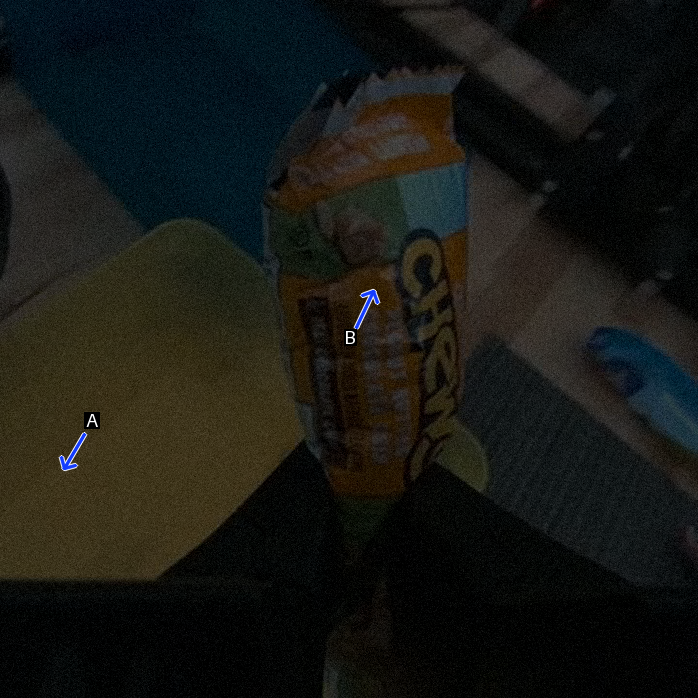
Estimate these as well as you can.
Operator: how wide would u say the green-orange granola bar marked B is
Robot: 0.024 meters
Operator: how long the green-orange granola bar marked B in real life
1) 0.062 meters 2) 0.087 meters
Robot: 1
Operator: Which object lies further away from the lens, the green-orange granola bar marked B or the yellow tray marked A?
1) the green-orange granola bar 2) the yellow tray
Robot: 2
